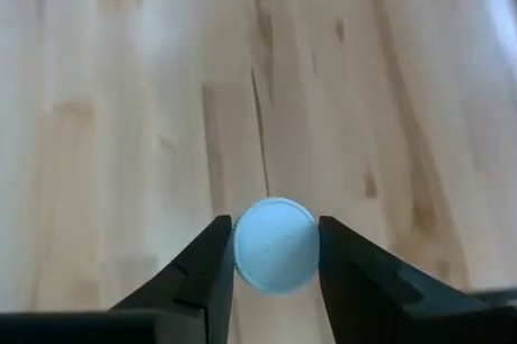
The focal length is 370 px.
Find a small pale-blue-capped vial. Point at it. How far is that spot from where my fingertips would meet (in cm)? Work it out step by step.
Where the fingertips would meet: pixel (284, 239), depth ≈ 10.9 cm
Small pale-blue-capped vial: pixel (275, 231), depth ≈ 10.2 cm
Forward = object depth - fingertip depth = 10.2 - 10.9 = -0.7 cm
Right of the fingertips ≈ -0.3 cm
Down from the fingertips ≈ -0.3 cm
Distance = sqrt(forward^2 + right^2 + down^2) = sqrt((-0.7)^2 + (-0.3)^2 + (-0.3)^2) = 0.8 cm
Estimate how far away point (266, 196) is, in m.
0.29
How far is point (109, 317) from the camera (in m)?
0.04
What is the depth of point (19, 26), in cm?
31.8
